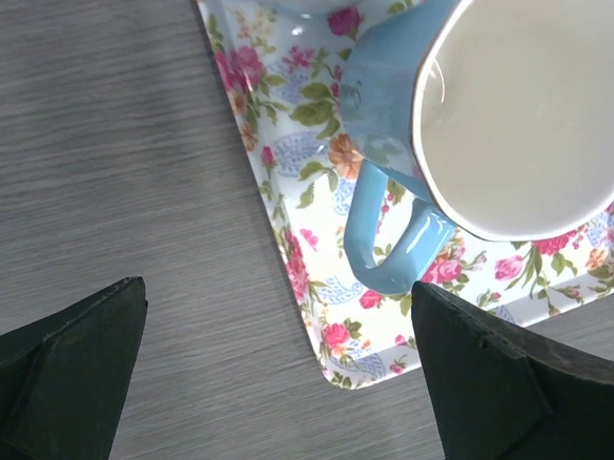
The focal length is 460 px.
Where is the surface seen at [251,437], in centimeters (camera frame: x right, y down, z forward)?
(-3.7, 13.6, 29.5)

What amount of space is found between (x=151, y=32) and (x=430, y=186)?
0.500 feet

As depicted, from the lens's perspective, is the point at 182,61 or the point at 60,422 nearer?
the point at 60,422

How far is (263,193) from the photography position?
227 millimetres

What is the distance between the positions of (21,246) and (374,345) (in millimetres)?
209

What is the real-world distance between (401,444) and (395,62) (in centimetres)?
27.8

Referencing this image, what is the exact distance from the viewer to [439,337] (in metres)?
0.125

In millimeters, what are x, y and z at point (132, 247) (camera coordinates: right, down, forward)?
(-93, 9, 237)

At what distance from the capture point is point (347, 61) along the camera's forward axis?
0.208 meters

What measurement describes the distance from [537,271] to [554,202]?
165mm

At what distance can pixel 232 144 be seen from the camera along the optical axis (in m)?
0.232

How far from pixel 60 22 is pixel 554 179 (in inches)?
8.34

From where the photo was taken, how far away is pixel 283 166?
240 millimetres

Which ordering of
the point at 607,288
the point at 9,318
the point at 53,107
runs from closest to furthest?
the point at 53,107 → the point at 9,318 → the point at 607,288

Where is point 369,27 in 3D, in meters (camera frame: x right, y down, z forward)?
(0.029, -0.094, 0.212)

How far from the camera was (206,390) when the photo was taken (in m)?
0.275

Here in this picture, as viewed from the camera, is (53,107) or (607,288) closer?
(53,107)

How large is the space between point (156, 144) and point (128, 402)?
15.7 cm

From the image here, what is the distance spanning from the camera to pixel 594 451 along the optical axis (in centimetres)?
6.4

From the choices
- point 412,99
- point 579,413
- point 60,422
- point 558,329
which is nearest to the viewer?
point 579,413

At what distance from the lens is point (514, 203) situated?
0.155 meters

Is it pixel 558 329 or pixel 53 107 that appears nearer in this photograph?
pixel 53 107

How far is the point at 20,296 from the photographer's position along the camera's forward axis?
23.2cm
